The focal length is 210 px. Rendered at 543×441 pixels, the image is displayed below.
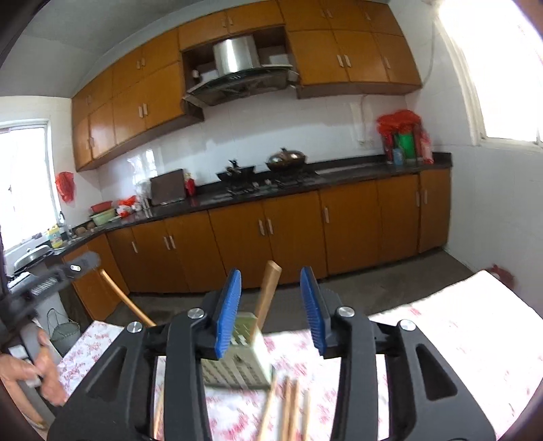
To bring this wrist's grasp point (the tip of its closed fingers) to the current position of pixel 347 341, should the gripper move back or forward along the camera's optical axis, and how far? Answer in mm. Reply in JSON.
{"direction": "back", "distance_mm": 66}

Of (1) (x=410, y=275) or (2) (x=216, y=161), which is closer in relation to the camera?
(1) (x=410, y=275)

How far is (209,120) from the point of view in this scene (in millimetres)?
1752

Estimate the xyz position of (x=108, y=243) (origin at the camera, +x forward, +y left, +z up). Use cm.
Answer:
(154.3, 154.0, -21.5)

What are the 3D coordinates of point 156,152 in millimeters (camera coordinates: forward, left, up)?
(1867, 1191, 711)

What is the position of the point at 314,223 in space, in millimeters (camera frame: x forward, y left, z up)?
(1381, -289, -17)

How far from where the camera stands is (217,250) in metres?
1.48

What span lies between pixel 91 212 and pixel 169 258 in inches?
54.74

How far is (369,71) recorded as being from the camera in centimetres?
120.8

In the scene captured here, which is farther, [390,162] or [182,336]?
[390,162]

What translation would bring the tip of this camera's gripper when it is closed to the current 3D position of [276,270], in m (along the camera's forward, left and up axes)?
(0.049, -0.003, -0.007)

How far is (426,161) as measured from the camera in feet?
4.19

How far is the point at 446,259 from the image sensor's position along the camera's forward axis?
1302 mm

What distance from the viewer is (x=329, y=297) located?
0.294 feet

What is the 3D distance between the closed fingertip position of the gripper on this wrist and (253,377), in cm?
24.6

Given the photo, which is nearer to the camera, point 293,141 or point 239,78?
point 239,78

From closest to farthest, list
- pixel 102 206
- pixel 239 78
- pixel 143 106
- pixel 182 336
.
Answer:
pixel 182 336, pixel 239 78, pixel 143 106, pixel 102 206

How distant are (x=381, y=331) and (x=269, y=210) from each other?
1309 mm

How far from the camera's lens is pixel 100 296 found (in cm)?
129.5

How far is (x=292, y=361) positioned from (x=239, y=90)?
1788mm

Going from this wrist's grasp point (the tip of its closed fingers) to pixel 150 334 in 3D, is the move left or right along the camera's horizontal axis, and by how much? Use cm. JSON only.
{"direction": "left", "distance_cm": 5.1}

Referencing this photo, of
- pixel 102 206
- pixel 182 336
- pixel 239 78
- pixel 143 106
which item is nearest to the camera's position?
pixel 182 336

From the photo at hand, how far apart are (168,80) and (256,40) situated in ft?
2.74

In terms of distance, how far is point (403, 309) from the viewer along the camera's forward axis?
36.7 centimetres

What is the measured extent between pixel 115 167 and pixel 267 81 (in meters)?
1.96

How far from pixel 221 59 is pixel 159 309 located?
2.17 m

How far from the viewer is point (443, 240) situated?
136.1cm
